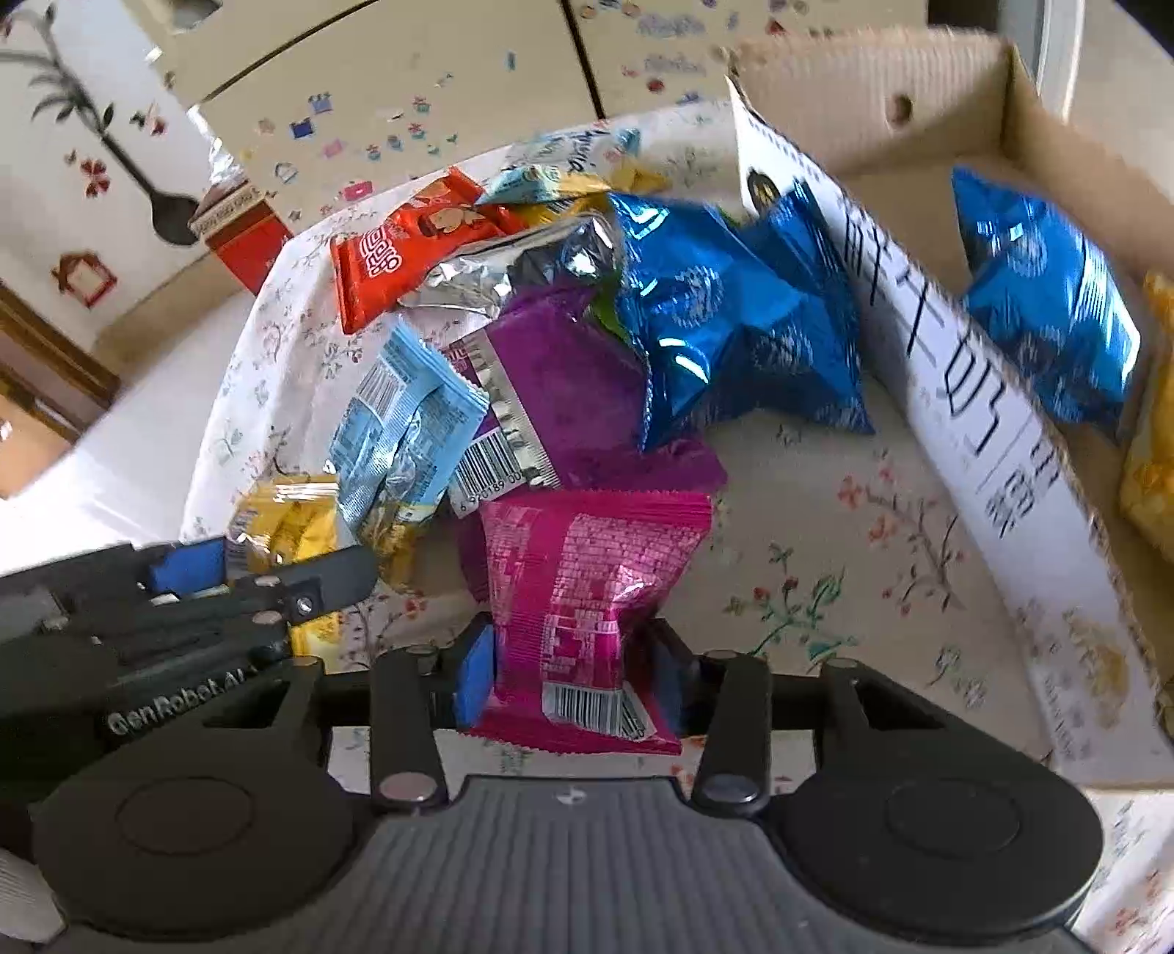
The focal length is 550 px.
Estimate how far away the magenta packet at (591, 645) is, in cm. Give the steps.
True size: about 6.6 cm
Opposite edges: (588, 752), (596, 491)
Apparent size = sqrt((596 - 588)^2 + (752 - 491)^2) = 261 px
Depth = focal length * true size / apparent size = 550 * 6.6 / 261 = 13.9 cm
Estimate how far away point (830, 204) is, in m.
0.147
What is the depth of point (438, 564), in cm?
19.5
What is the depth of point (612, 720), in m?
0.122
